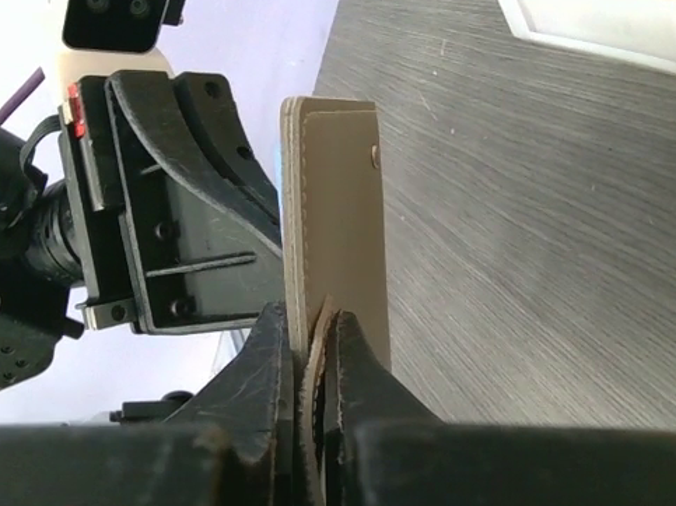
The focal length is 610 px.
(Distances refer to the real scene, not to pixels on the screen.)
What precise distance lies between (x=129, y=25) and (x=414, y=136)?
9.07 inches

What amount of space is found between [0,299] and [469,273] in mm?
247

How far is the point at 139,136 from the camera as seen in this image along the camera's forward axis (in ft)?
0.69

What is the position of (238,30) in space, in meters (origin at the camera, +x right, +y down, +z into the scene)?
(-0.110, -0.246, 0.662)

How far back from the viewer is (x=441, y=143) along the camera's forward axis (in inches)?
15.50

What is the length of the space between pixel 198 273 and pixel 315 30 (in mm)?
519

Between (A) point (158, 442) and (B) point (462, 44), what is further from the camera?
(B) point (462, 44)

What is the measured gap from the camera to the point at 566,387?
0.27m

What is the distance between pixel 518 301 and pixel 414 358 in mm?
101

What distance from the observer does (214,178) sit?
0.21 m

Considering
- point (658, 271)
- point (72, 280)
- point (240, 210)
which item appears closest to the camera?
point (240, 210)

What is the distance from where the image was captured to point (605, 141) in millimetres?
269

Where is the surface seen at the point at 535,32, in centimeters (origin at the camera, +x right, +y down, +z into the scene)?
(8.8, -9.8, 26.9)

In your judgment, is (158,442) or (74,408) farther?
(74,408)

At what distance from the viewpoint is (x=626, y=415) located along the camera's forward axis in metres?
0.24

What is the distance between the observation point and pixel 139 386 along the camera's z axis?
824 mm

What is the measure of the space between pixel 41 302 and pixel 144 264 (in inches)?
4.90

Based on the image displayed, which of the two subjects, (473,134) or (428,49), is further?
(428,49)

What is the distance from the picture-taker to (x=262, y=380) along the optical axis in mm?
93

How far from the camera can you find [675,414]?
22.1cm

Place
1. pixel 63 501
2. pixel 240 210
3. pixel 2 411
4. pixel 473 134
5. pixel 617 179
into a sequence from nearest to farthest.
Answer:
pixel 63 501 < pixel 240 210 < pixel 617 179 < pixel 473 134 < pixel 2 411

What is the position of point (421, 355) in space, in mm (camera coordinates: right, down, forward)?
(52, 64, 378)

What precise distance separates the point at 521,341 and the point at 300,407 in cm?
23.4
